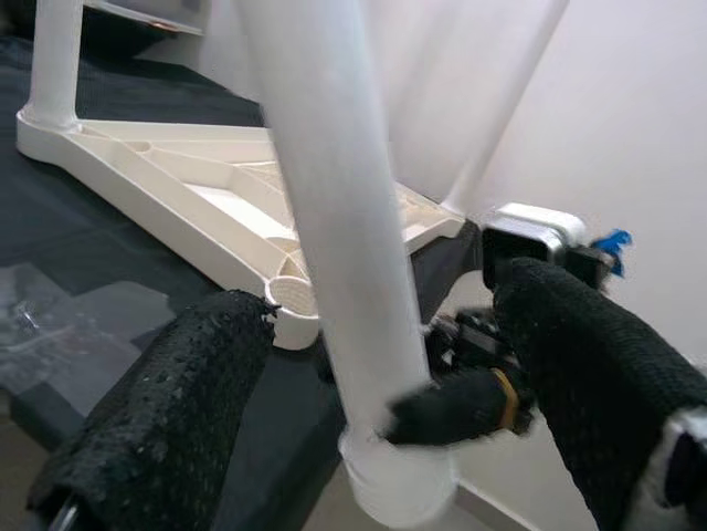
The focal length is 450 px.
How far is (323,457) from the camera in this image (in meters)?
0.324

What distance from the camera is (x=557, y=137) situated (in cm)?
84.5

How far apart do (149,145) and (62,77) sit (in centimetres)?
10.4

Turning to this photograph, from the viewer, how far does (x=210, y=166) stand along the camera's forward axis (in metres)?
0.560

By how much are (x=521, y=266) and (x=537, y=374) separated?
2.4 centimetres

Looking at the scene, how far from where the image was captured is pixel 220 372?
7.4 cm

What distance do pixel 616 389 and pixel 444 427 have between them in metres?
0.130

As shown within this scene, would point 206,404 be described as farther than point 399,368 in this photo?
No

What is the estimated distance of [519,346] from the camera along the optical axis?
0.094m

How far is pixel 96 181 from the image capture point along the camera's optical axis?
46.7 cm

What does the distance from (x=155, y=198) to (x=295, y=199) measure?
0.330 meters

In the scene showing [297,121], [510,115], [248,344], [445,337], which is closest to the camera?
[248,344]

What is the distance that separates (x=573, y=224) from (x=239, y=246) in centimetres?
32.3

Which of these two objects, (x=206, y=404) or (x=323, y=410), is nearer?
(x=206, y=404)

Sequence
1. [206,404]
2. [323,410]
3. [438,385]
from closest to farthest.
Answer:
[206,404] → [438,385] → [323,410]

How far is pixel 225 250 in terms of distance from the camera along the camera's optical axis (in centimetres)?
41.4

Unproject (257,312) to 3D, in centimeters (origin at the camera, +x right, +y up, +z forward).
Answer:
(-2.2, -0.9, 9.6)

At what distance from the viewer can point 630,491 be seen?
2.46 inches

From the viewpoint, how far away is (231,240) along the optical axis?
454 millimetres

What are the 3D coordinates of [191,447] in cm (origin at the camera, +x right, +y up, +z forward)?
(-2.4, -2.5, 6.3)

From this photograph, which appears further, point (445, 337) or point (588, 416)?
point (445, 337)

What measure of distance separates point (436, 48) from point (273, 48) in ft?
2.884

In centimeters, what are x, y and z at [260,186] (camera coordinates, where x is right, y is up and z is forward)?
(-12.7, 10.5, 57.4)
